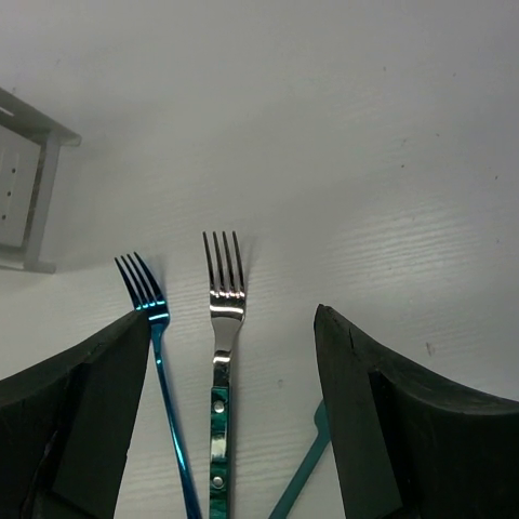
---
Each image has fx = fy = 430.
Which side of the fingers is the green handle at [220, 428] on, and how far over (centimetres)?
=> 1.1 centimetres left.
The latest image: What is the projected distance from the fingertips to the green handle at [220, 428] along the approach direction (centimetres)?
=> Roughly 1.1 centimetres.
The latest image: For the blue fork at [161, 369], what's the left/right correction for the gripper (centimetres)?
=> 5.2 centimetres left.
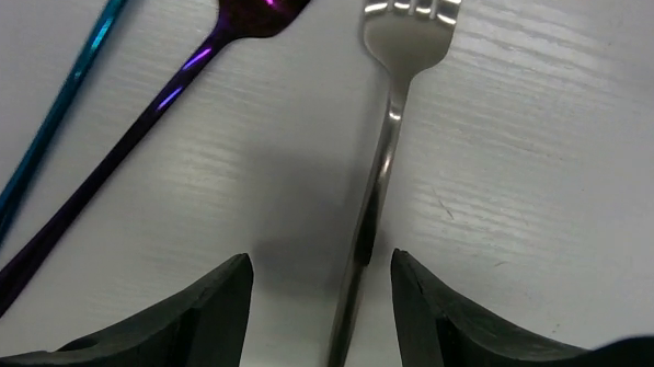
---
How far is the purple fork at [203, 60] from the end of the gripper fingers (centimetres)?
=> Roughly 7.4 centimetres.
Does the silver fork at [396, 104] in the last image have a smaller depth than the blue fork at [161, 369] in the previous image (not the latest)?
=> Yep.
